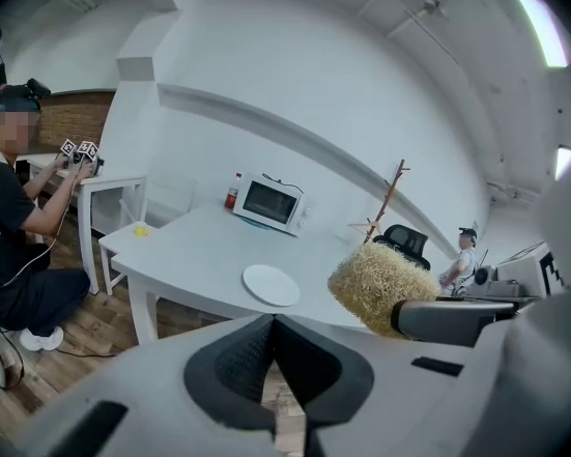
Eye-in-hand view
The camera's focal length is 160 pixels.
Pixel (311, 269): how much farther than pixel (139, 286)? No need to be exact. 352 millimetres
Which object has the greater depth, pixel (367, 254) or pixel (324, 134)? Pixel (324, 134)
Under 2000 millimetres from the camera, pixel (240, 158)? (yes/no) Yes
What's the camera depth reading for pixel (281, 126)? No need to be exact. 1170 millimetres
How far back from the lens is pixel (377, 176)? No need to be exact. 1338 millimetres
